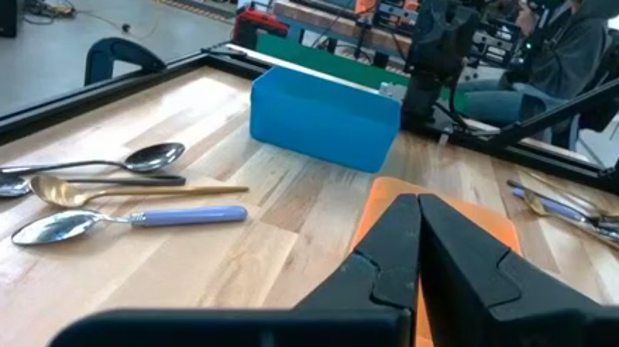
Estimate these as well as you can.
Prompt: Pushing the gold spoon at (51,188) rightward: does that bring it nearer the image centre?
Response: yes

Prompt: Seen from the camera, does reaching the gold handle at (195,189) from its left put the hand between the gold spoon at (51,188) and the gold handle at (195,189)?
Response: yes

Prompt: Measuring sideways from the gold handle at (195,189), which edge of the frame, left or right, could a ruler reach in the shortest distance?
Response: left

